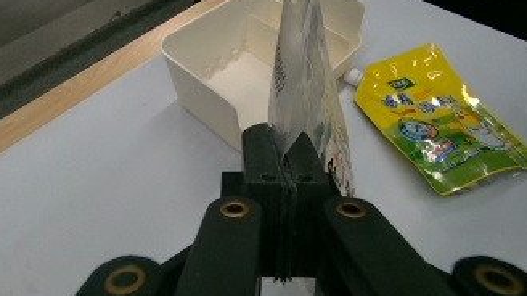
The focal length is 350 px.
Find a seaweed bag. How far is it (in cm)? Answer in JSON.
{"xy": [426, 111], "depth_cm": 42.3}
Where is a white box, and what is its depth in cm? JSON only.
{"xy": [217, 50], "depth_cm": 45.4}
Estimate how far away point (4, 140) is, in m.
0.428
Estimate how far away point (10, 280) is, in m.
0.314
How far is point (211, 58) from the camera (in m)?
0.453
